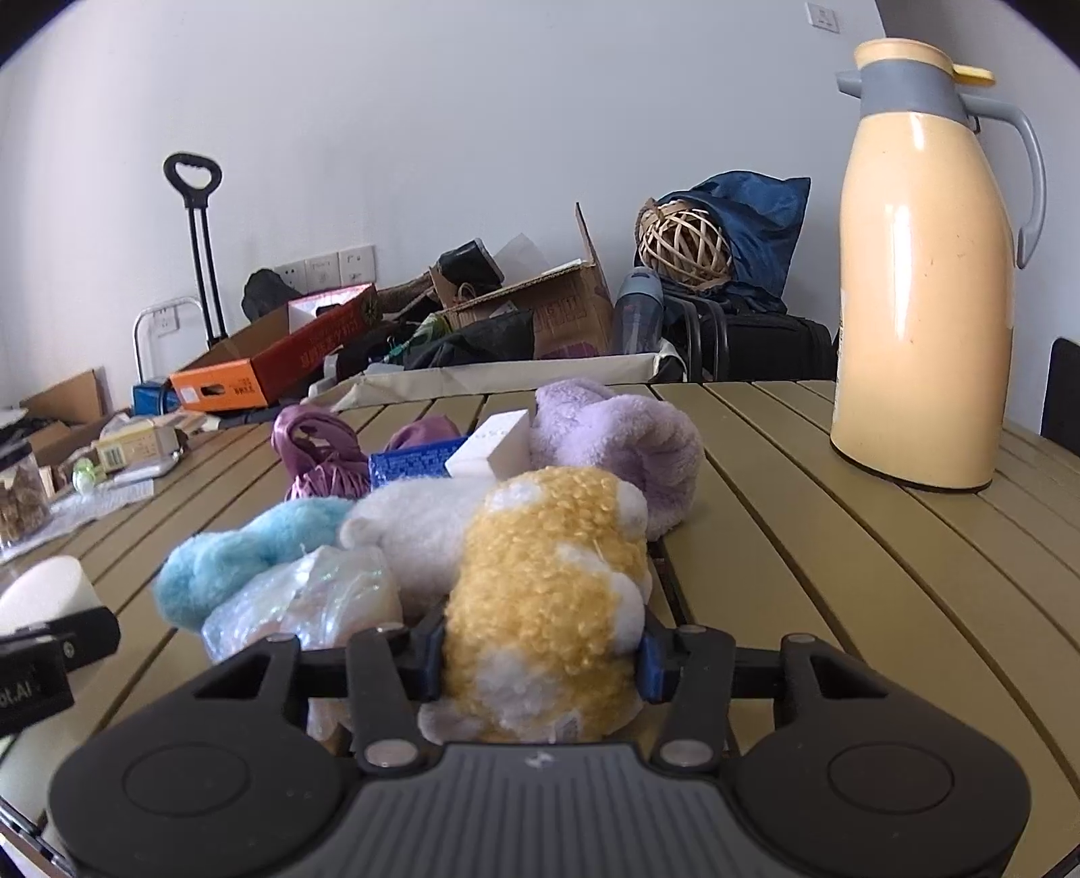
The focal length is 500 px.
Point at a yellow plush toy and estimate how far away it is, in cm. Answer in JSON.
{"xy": [545, 611], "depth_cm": 10.3}
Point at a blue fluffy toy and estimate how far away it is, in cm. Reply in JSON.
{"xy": [208, 568], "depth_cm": 14.4}
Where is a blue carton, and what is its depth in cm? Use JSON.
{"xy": [418, 461], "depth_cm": 22.7}
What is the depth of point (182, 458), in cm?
47.2
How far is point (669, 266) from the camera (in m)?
0.877
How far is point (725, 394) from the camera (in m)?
0.487
